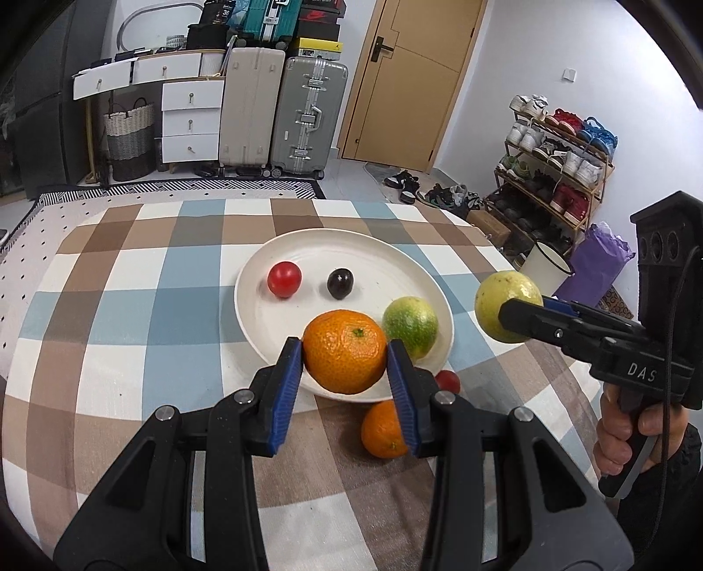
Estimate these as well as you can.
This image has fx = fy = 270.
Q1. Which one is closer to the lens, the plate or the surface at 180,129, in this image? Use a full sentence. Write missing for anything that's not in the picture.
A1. Between the plate and the surface at 180,129, the one more in the foreground is the plate.

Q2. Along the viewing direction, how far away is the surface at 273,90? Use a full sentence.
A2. Along the camera's viewing axis, the surface at 273,90 is 1.181 metres out.

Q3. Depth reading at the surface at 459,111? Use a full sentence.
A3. From where the picture was taken, the surface at 459,111 is about 2.074 metres away.

